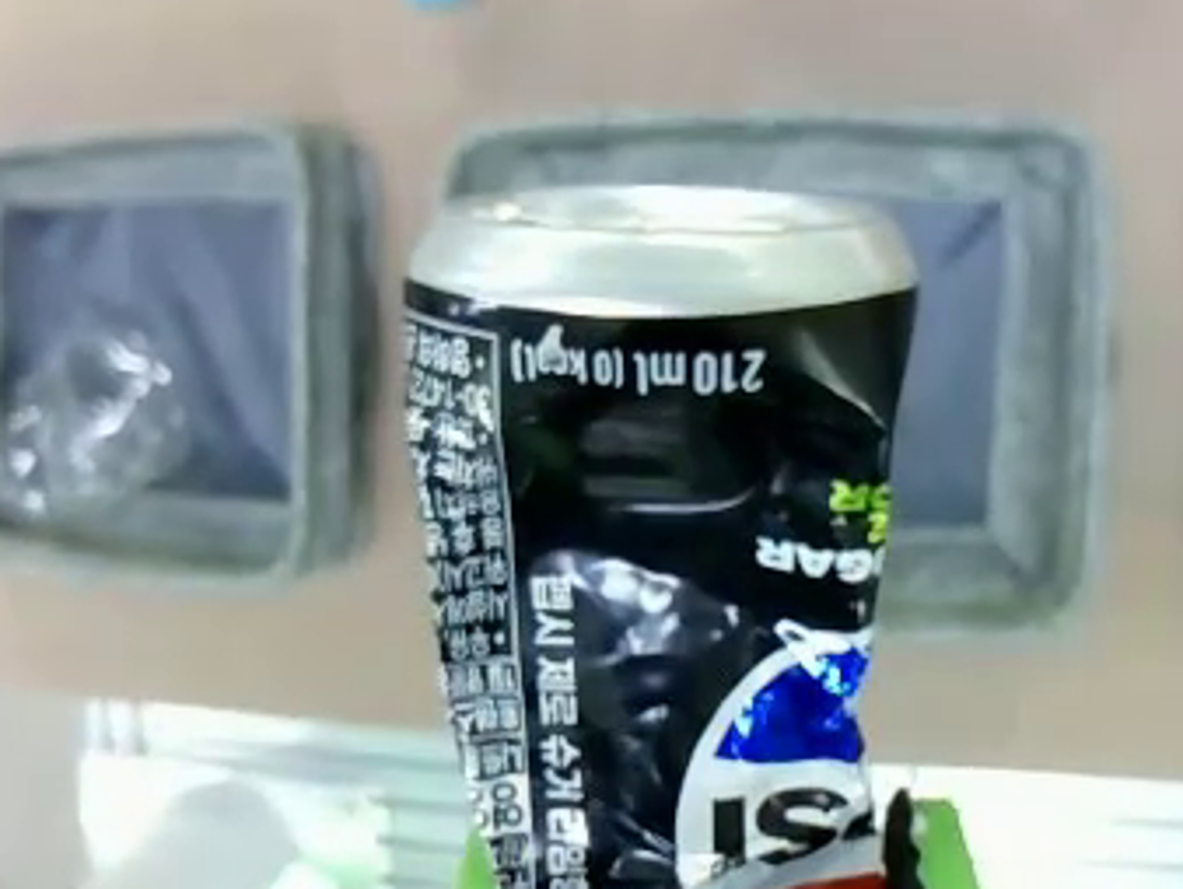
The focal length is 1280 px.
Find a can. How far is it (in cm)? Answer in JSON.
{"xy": [656, 372], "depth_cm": 10.1}
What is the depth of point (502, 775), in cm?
11.5
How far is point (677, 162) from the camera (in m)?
0.58
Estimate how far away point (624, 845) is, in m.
0.12
